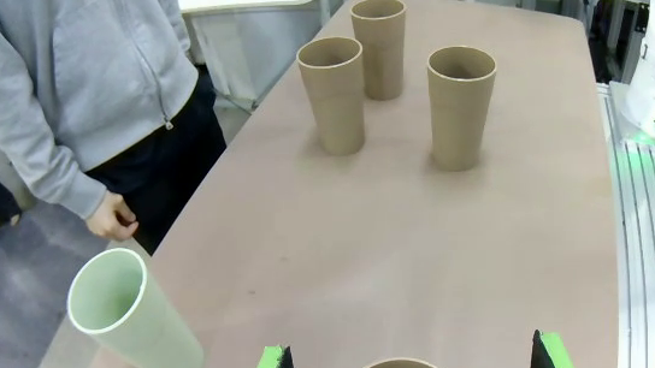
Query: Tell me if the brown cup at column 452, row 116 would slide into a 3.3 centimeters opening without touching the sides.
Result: No.
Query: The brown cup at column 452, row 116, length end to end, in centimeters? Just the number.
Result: 16.9
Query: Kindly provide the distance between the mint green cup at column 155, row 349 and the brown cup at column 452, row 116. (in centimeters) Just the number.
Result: 42.0
